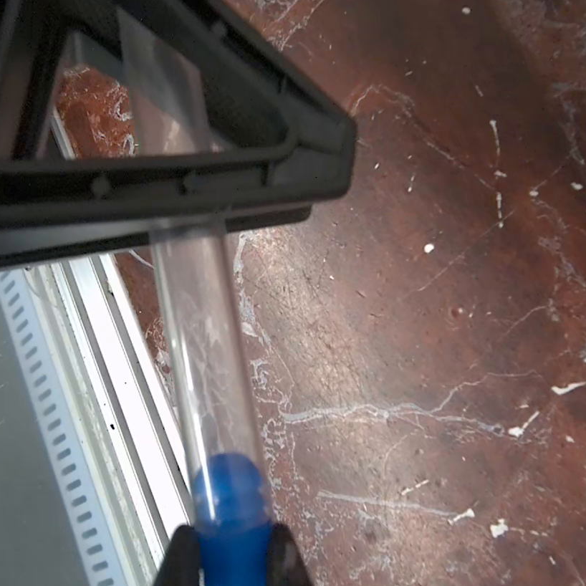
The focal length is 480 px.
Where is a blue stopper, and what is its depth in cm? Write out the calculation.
Pixel: (236, 526)
Opposite edges: (197, 534), (271, 522)
Size in the image = √((271 − 197)² + (534 − 522)²) = 75 px
Real size ≈ 1.4 cm
Distance = focal length × real size / size in the image = 480 × 1.4 / 75 = 9.0 cm
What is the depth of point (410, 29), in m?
0.23
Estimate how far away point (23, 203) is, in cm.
7.6
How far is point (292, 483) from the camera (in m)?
0.27
